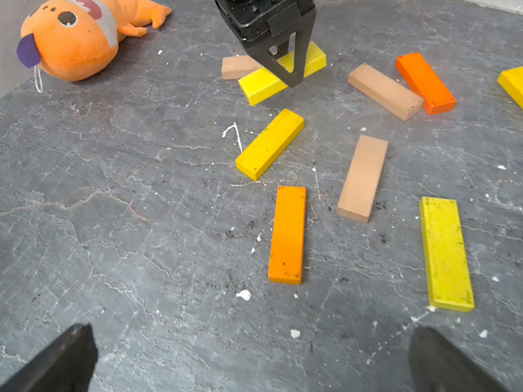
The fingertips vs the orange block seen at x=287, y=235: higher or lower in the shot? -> lower
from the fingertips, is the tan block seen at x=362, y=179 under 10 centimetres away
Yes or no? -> no
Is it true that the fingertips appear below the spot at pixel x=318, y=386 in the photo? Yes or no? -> no
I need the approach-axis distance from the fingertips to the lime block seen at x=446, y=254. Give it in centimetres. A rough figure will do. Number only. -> 15
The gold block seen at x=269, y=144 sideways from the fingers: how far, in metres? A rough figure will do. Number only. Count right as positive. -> +0.01
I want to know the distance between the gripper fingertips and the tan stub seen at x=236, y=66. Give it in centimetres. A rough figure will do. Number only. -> 39
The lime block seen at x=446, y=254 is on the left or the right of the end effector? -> right
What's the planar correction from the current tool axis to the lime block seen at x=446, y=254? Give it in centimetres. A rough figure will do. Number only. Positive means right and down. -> (+16, +11)
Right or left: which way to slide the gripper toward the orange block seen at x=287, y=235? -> right
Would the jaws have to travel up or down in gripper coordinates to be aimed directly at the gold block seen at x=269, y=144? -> down
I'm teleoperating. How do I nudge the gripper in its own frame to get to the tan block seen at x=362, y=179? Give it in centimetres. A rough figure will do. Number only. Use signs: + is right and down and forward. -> (+10, +8, +22)
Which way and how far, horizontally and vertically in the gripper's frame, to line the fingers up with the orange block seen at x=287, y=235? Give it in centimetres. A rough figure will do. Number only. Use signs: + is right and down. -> (+3, +11)
